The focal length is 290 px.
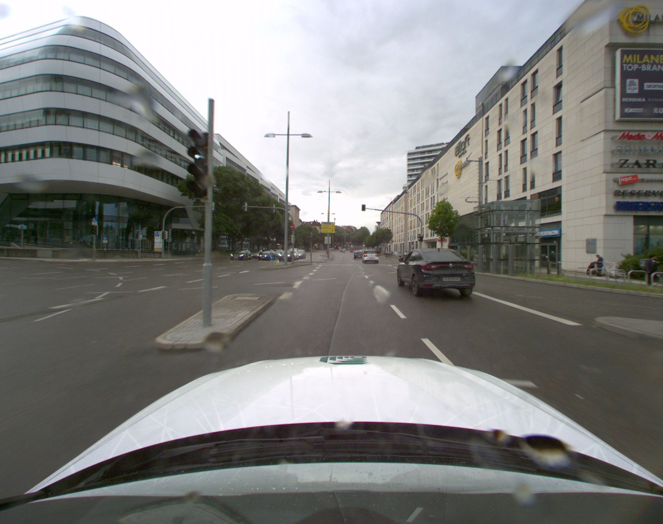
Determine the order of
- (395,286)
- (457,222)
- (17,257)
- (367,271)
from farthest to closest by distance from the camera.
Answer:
(457,222)
(17,257)
(367,271)
(395,286)

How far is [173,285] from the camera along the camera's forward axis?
13321 mm

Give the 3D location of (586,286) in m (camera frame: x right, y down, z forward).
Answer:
(10.03, 0.93, 11.09)

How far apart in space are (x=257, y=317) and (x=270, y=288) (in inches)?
194

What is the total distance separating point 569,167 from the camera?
80.7ft

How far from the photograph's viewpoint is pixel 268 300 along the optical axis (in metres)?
8.58

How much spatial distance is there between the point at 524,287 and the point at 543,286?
2.44ft

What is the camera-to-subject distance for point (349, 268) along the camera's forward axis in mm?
22634

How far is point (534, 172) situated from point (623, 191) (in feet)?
32.0

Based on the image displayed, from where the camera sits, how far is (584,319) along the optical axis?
20.2 feet

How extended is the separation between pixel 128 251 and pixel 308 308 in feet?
108

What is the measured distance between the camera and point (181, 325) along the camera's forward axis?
5890 millimetres

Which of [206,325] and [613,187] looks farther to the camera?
[613,187]

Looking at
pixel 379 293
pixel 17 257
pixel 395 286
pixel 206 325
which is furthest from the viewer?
pixel 17 257

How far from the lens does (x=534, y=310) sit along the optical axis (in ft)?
23.6

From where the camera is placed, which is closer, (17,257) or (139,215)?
(17,257)

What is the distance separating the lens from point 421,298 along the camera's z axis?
29.2 feet

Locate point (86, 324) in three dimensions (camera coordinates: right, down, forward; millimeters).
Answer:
(-5345, 1344, 6532)

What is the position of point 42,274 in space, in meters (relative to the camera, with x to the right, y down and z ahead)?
(-16.41, 0.66, 16.88)

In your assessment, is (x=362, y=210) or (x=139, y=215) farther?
(x=139, y=215)

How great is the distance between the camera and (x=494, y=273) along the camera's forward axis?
1645 centimetres

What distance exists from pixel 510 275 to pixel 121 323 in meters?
16.5

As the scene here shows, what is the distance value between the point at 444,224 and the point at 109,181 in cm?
4094
